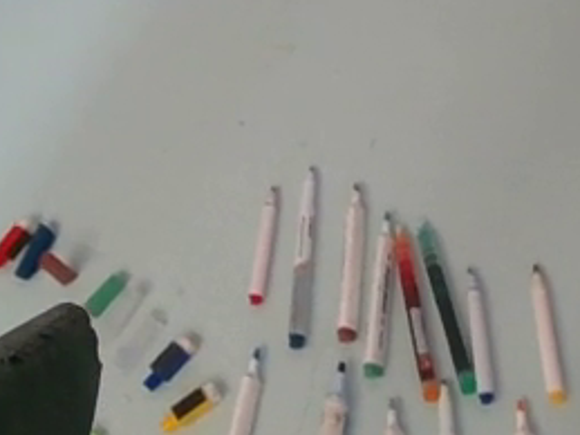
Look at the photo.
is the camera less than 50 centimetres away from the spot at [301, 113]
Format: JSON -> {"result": false}
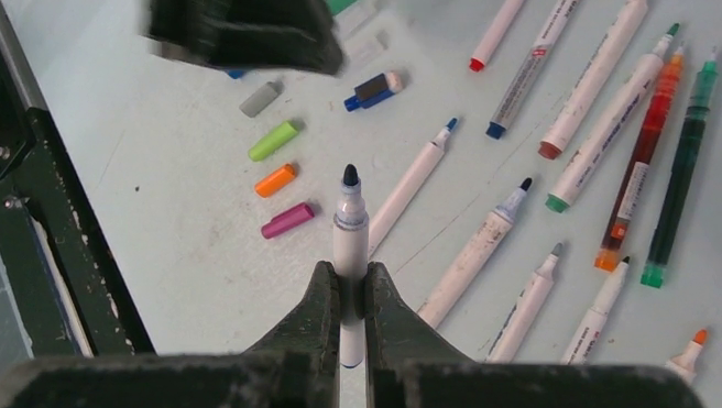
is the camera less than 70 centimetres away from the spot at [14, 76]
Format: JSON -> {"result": true}
